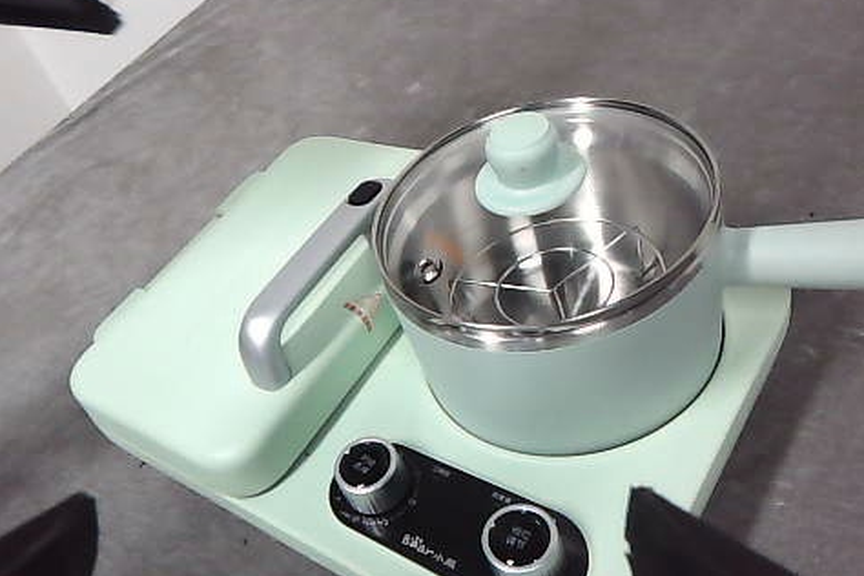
Distance between end-effector fingertips and the pot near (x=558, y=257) in centimetres? Just the number. Answer: 28.0
